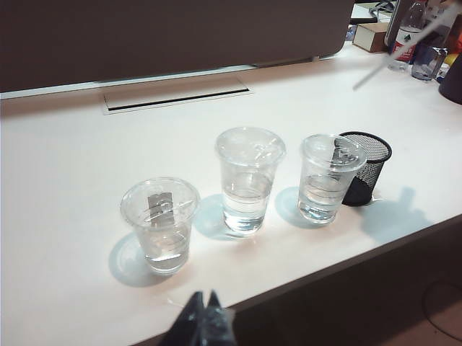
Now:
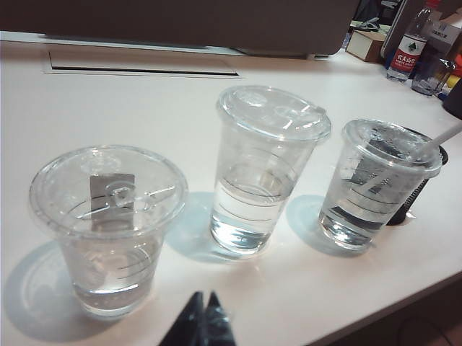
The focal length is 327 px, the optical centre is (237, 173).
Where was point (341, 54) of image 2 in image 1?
[347, 48]
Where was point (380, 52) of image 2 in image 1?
[384, 42]
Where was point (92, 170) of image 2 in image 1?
[149, 194]
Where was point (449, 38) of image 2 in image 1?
[448, 21]
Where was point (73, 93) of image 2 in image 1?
[127, 128]
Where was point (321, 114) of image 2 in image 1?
[279, 144]
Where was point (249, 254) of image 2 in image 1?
[250, 233]
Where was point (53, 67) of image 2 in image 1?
[109, 108]
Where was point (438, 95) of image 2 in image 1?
[437, 78]
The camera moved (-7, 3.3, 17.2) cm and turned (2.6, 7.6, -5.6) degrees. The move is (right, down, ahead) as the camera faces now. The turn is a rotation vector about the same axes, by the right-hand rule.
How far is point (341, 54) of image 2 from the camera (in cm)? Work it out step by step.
Match in image 1: (347, 48)
Lens distortion: small
Without the rotation = (347, 48) rotated by (-2.6, -7.6, 5.6) degrees = (310, 78)
Shift in x = 310 − 341 = -31 px
Pixels from centre = 310 − 237 = 73 px
Depth = (focal length × move right − pixels from centre × move ahead) / shift = (327 × (-7) − 73 × 17.2) / (-31) = (-2289 − 1255.6) / (-31) = -3544.6 / (-31) = 114.3 cm
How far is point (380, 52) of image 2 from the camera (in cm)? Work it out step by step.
Match in image 1: (384, 42)
Lens distortion: small
Without the rotation = (384, 42) rotated by (-2.6, -7.6, 5.6) degrees = (343, 77)
Shift in x = 343 − 380 = -37 px
Pixels from centre = 343 − 237 = 106 px
Depth = (focal length × move right − pixels from centre × move ahead) / shift = (327 × (-7) − 106 × 17.2) / (-37) = (-2289 − 1823.2) / (-37) = -4112.2 / (-37) = 111.1 cm
